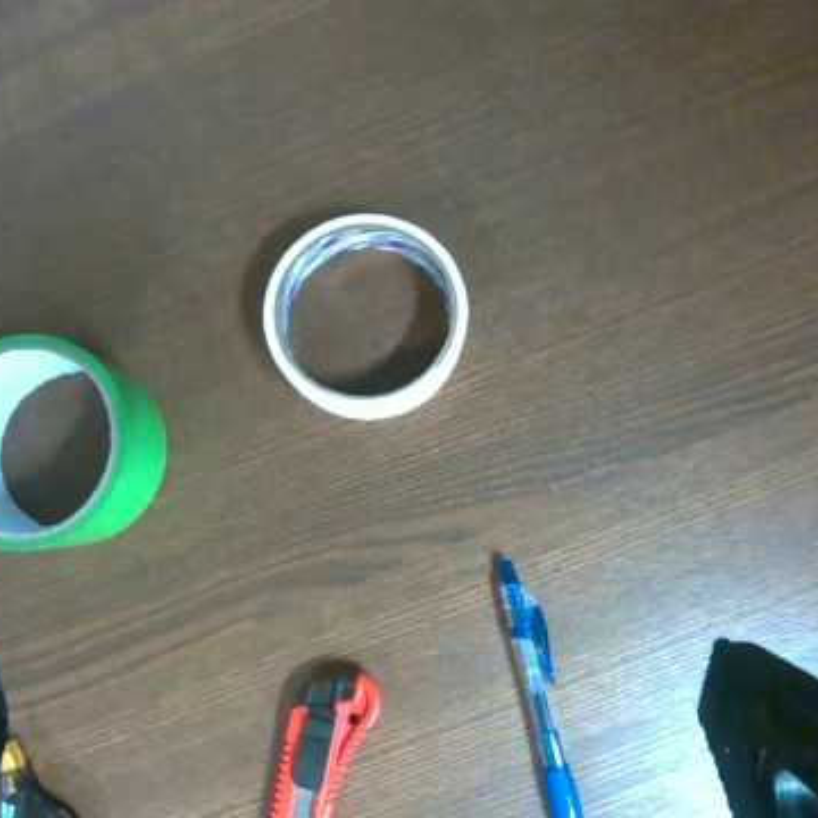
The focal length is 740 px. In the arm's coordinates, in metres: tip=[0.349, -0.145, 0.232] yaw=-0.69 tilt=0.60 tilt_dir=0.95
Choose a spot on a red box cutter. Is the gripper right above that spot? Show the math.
Red box cutter: pixel (337, 705)
Where the gripper would land: (388, 573)
Gap right in the image: about -0.022 m
Gap up in the image: about -0.055 m
Image right, in the arm's axes = (cos(yaw), sin(yaw)) = (cos(-0.69), sin(-0.69)) = (0.771, -0.637)
Image up, in the arm's axes = (-sin(yaw), cos(yaw)) = (0.637, 0.771)
Move = gap right * image right + gap up * image up = -0.022 * (0.771, -0.637) + (-0.055) * (0.637, 0.771) = (-0.052, -0.028) m
Goal = tip + move = (0.349, -0.145) + (-0.052, -0.028) = (0.297, -0.173) m
Distance to move = sqrt((-0.052)^2 + (-0.028)^2) = 0.059 m
Lined up (within 0.02 m)? 0.059 >= 0.02, so no
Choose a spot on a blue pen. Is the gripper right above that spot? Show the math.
Blue pen: pixel (526, 612)
Where the gripper would land: (388, 573)
Gap right in the image: about 0.060 m
Gap up in the image: about -0.016 m
Image right, in the arm's axes = (cos(yaw), sin(yaw)) = (cos(-0.69), sin(-0.69)) = (0.771, -0.637)
Image up, in the arm's axes = (-sin(yaw), cos(yaw)) = (0.637, 0.771)
Move = gap right * image right + gap up * image up = 0.060 * (0.771, -0.637) + (-0.016) * (0.637, 0.771) = (0.036, -0.051) m
Goal = tip + move = (0.349, -0.145) + (0.036, -0.051) = (0.385, -0.196) m
Distance to move = sqrt(0.036^2 + (-0.051)^2) = 0.062 m
Lined up (within 0.02 m)? 0.062 >= 0.02, so no
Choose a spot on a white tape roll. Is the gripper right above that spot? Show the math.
White tape roll: pixel (362, 230)
Where the gripper would land: (388, 573)
Gap right in the image: about -0.011 m
Gap up in the image: about 0.154 m
Image right, in the arm's axes = (cos(yaw), sin(yaw)) = (cos(-0.69), sin(-0.69)) = (0.771, -0.637)
Image up, in the arm's axes = (-sin(yaw), cos(yaw)) = (0.637, 0.771)
Move = gap right * image right + gap up * image up = -0.011 * (0.771, -0.637) + 0.154 * (0.637, 0.771) = (0.090, 0.126) m
Goal = tip + move = (0.349, -0.145) + (0.090, 0.126) = (0.439, -0.019) m
Distance to move = sqrt(0.090^2 + 0.126^2) = 0.155 m
Lined up (within 0.02 m)? 0.155 >= 0.02, so no
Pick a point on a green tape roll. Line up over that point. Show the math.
Green tape roll: pixel (19, 362)
Where the gripper would land: (388, 573)
Gap right in the image: about -0.161 m
Gap up in the image: about 0.090 m
Image right, in the arm's axes = (cos(yaw), sin(yaw)) = (cos(-0.69), sin(-0.69)) = (0.771, -0.637)
Image up, in the arm's axes = (-sin(yaw), cos(yaw)) = (0.637, 0.771)
Move = gap right * image right + gap up * image up = -0.161 * (0.771, -0.637) + 0.090 * (0.637, 0.771) = (-0.067, 0.172) m
Goal = tip + move = (0.349, -0.145) + (-0.067, 0.172) = (0.282, 0.027) m
Distance to move = sqrt((-0.067)^2 + 0.172^2) = 0.185 m
Lined up before the move (within 0.02 m)? 0.185 >= 0.02, so no
